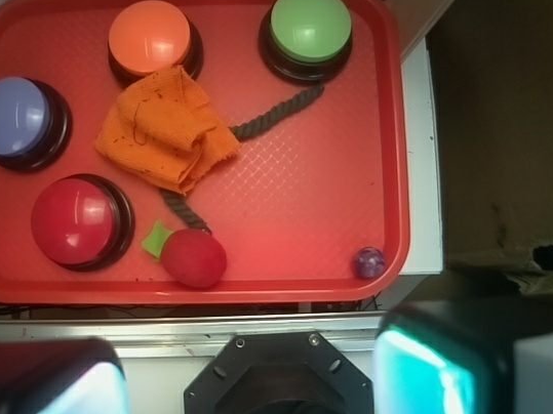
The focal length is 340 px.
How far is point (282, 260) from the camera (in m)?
0.300
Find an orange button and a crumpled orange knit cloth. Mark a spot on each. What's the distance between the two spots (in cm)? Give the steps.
Orange button: at (150, 37), depth ≈ 28.0 cm
Crumpled orange knit cloth: at (166, 132), depth ≈ 25.0 cm
Difference in the image plane ≈ 9.6 cm
Depth difference = 28.0 - 25.0 = 3.0 cm
Distance = √(difference in the image plane² + depth difference²) = √(9.6² + 3.0²) = 10.1 cm
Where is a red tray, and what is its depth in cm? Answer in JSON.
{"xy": [329, 173], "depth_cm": 30.5}
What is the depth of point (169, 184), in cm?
27.3
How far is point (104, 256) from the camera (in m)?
0.287
